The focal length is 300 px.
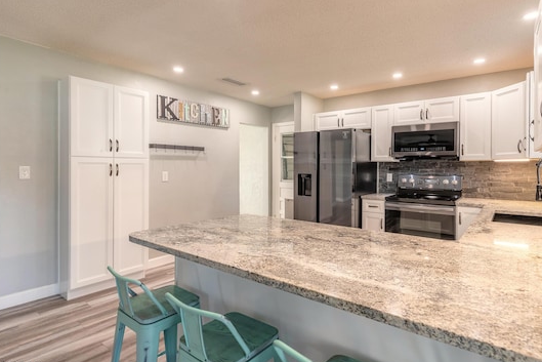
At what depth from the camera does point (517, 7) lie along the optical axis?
1975mm

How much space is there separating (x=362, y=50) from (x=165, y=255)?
3.45 metres

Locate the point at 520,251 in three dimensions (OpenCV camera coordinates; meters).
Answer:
(1.11, 0.31, 1.28)

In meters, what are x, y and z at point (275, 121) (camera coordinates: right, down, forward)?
(0.09, -1.12, 5.54)

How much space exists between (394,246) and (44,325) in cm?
282

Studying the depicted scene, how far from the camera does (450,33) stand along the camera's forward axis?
2.39 meters

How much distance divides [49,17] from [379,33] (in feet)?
8.60

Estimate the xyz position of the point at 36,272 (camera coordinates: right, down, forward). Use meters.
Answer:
(-2.23, 0.86, 3.03)

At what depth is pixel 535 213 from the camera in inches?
93.5

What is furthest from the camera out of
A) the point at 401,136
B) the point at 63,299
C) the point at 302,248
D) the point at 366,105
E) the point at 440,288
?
the point at 366,105

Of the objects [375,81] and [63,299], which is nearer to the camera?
[63,299]

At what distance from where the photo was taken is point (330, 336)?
113 cm

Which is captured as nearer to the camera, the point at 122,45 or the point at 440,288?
the point at 440,288

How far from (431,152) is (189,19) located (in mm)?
2911

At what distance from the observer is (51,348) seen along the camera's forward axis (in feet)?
7.44

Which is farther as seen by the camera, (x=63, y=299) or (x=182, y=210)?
(x=182, y=210)

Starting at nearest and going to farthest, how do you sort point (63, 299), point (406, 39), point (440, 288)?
point (440, 288) < point (406, 39) < point (63, 299)

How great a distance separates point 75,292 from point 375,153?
3.72m

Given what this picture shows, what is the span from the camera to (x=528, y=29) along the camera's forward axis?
2.26m

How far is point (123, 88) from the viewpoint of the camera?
10.6 feet

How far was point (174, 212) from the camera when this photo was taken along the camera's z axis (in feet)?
13.5

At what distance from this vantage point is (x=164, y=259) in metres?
4.03

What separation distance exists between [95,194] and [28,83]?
47.0 inches
